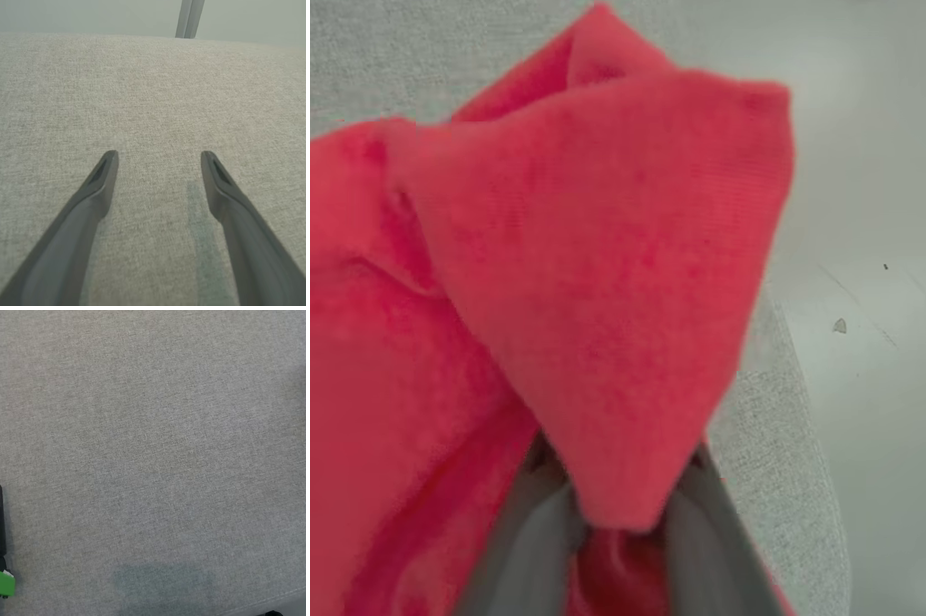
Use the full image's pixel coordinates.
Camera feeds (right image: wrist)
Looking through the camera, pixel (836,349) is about 21 in away.
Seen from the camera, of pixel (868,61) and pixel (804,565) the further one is pixel (868,61).
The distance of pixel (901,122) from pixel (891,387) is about 11 in.
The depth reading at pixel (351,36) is 9 in.
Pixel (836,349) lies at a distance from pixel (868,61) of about 12 in.
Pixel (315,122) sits 8 in from the camera.
